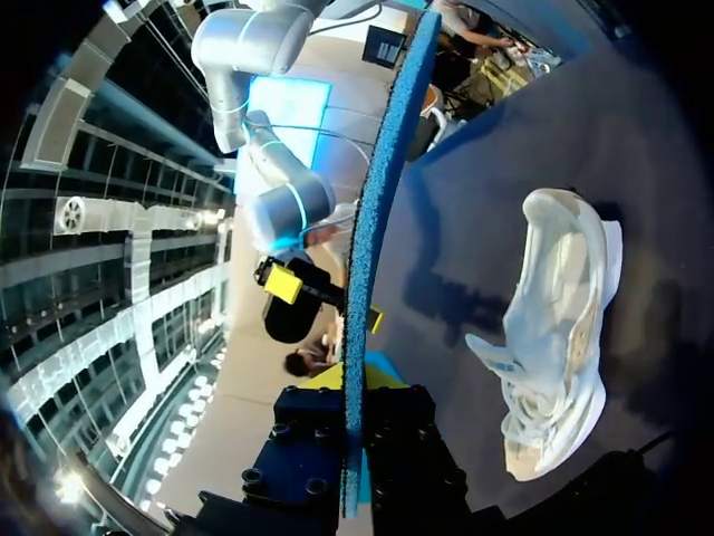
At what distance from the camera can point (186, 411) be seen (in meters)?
4.045

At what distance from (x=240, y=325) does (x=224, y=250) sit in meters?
4.629

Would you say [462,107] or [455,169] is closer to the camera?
[455,169]

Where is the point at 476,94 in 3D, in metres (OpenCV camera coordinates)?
(1.060, -1.560, 1.405)

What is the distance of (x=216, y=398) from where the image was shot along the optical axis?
6.077ft

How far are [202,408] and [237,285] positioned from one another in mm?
4695

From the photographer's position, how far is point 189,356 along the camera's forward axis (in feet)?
17.281

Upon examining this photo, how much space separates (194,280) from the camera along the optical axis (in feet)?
17.033

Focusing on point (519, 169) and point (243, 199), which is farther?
point (243, 199)

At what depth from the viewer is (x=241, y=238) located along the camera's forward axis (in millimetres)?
2178

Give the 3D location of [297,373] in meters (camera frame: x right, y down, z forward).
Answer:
(-0.500, 0.862, 1.869)

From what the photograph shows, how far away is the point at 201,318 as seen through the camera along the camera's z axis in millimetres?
6010

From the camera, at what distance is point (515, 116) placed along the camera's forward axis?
26.7cm

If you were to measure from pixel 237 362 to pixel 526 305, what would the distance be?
275.1cm

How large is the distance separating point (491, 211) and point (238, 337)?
2.863 metres

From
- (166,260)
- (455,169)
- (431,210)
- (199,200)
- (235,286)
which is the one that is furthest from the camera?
(199,200)

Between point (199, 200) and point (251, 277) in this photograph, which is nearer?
point (251, 277)

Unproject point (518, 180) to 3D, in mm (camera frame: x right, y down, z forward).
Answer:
(252, -144, 280)

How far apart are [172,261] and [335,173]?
494.8 centimetres

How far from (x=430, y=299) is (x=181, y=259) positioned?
6.290m

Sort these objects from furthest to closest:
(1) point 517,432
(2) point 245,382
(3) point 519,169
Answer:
(2) point 245,382
(3) point 519,169
(1) point 517,432

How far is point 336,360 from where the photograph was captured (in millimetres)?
1850

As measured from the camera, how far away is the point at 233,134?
45.3cm
